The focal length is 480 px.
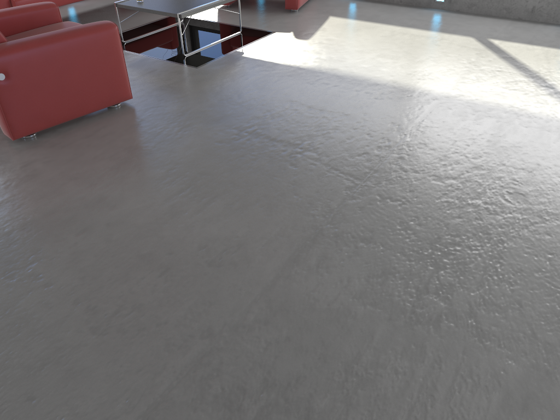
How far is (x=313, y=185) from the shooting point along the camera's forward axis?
3073 mm

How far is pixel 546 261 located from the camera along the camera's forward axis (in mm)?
2464

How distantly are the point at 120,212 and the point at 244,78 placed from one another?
7.23ft

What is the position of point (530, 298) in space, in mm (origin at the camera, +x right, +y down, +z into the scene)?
(1168, 412, 2263)

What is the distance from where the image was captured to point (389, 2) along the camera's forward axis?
22.4ft

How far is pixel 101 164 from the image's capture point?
3325 millimetres

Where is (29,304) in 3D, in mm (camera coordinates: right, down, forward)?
(-1180, 444, 2282)

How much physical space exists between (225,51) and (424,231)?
11.2 ft

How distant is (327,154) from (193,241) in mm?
1232

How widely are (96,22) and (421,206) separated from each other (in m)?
2.80

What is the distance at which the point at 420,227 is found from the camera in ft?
8.89

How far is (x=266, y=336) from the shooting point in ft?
6.92

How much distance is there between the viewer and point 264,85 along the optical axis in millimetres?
4435

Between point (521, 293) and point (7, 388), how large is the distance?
7.46ft

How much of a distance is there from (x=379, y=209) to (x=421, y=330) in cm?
90

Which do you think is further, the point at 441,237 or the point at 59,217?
the point at 59,217

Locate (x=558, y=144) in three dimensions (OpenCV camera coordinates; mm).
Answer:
(1983, -469, 3451)

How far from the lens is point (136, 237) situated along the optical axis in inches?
105

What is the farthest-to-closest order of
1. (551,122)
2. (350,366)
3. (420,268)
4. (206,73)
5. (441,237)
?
(206,73)
(551,122)
(441,237)
(420,268)
(350,366)

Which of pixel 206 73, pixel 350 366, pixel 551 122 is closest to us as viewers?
pixel 350 366

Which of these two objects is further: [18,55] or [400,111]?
[400,111]

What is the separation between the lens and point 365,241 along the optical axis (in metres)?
2.62

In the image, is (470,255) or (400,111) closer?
(470,255)
